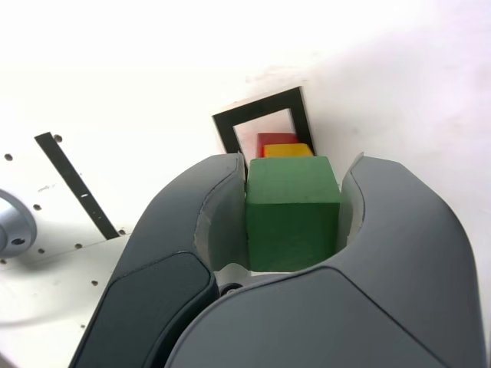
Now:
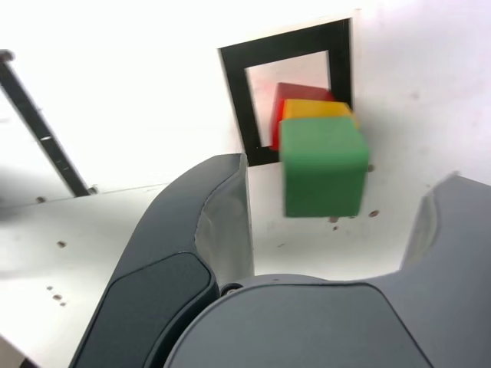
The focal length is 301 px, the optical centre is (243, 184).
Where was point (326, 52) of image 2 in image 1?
[288, 109]
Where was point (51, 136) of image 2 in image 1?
[88, 194]
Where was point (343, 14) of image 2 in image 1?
[295, 84]
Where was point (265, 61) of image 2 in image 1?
[246, 120]
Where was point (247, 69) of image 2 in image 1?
[234, 126]
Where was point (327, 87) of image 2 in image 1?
[293, 132]
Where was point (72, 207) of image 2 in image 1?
[103, 249]
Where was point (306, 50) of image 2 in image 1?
[274, 110]
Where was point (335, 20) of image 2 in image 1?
[290, 88]
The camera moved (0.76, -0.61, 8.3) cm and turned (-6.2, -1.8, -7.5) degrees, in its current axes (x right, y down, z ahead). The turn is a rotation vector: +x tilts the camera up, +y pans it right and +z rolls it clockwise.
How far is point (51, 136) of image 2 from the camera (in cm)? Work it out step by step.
Match in image 1: (88, 194)
Lens distortion: small
With the camera's turn undone = (88, 194) rotated by (6.2, 1.8, 7.5) degrees = (101, 142)
Disparity in x = 101 - 51 = 50 px
Pixels from centre = 101 - 243 = -142 px
Depth = (focal length * move right - pixels from centre * move ahead) / disparity = (301 * 0.76 - (-142) * 8.3) / 50 = (228.76 - (-1178.6)) / 50 = 1407.36 / 50 = 28.1 cm
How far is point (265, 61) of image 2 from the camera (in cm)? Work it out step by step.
Match in image 1: (246, 120)
Lens distortion: small
With the camera's turn undone = (246, 120) rotated by (6.2, 1.8, 7.5) degrees = (266, 87)
Disparity in y = 87 - 61 = 26 px
Pixels from centre = 87 - 184 = -97 px
Depth = (focal length * move down - pixels from centre * move ahead) / disparity = (301 * (-0.61) - (-97) * 8.3) / 26 = (-183.61 - (-805.1)) / 26 = 621.49 / 26 = 23.9 cm
